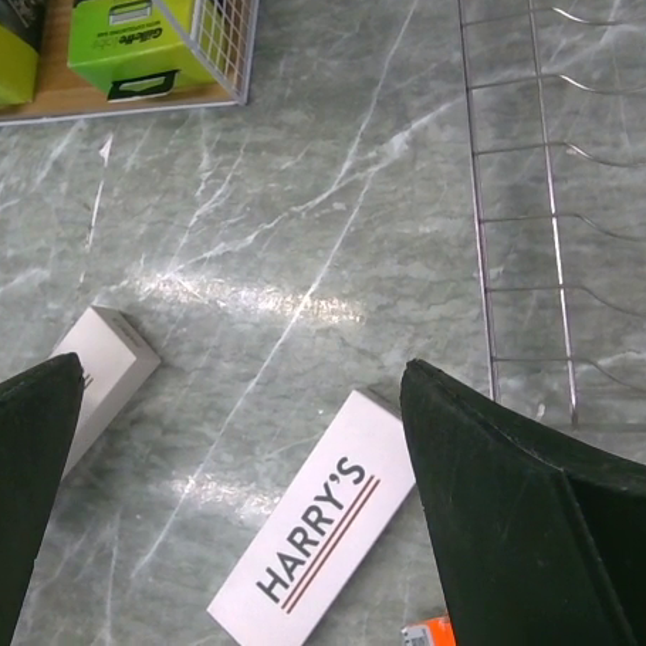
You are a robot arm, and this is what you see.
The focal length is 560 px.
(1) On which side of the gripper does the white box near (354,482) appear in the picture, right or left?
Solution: Right.
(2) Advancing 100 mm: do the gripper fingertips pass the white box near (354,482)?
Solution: Yep.
